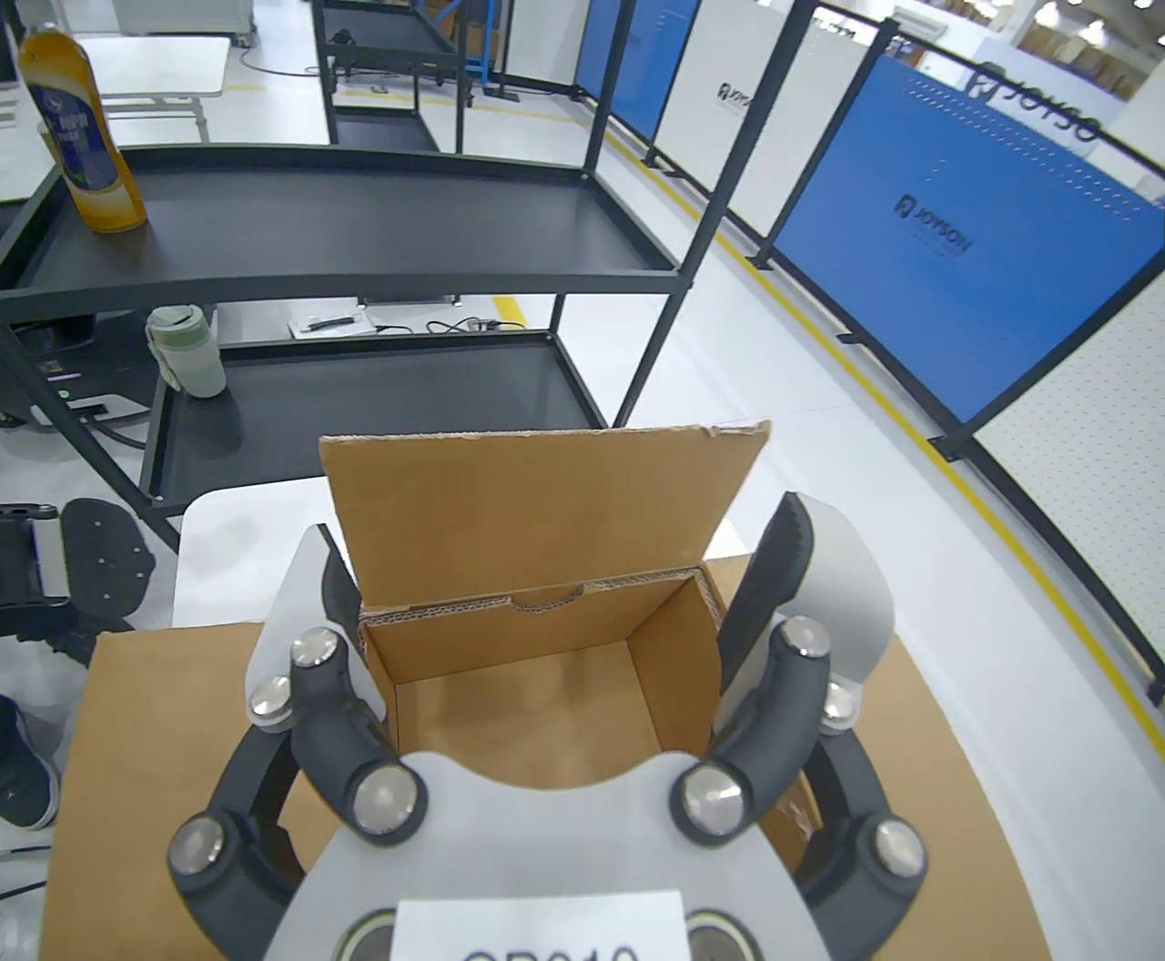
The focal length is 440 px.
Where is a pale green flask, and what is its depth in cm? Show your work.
Pixel: (187, 349)
Endpoints: (155, 360), (217, 344)
Size in pixels = √((217 - 155)² + (360 - 344)²) = 64 px
True size ≈ 9.6 cm
Distance from the camera = focal length · true size / size in pixels = 440 · 9.6 / 64 = 66.0 cm
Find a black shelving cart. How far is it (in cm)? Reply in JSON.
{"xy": [365, 210], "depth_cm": 52.7}
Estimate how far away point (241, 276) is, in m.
0.411
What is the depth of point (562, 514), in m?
0.242
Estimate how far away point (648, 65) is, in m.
2.918
